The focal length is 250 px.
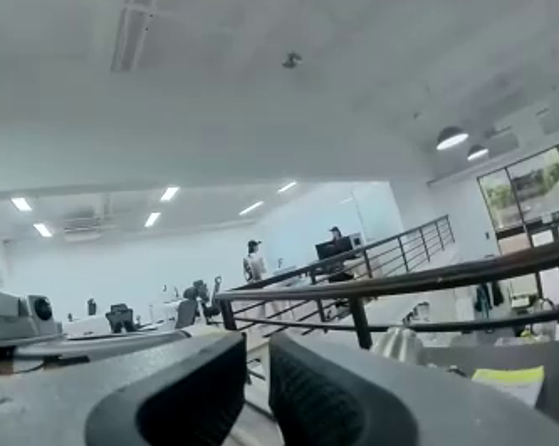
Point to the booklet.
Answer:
(507, 378)

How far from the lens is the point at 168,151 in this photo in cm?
232.3

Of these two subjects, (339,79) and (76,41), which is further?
(339,79)

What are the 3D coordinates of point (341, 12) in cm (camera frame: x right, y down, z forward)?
(78.8, -246.7, 239.5)

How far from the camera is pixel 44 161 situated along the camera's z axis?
1.602m

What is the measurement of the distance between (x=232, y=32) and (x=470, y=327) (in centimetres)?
311.7

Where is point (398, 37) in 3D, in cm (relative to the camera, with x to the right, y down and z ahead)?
(173.4, -255.9, 287.4)

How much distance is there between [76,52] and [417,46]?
4.393 m

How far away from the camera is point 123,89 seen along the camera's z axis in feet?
6.797

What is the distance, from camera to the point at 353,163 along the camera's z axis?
422.5 centimetres

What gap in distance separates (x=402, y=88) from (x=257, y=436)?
525.0 centimetres

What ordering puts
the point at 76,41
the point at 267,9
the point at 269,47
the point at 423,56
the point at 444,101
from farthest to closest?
1. the point at 444,101
2. the point at 423,56
3. the point at 269,47
4. the point at 267,9
5. the point at 76,41

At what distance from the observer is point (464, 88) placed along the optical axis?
4.132 m

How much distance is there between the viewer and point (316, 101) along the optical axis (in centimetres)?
379.8

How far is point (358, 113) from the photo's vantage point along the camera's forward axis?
4.520 m

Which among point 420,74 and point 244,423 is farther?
point 420,74

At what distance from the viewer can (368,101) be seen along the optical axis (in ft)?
13.955

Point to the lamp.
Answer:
(398,347)

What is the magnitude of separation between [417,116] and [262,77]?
3733 mm
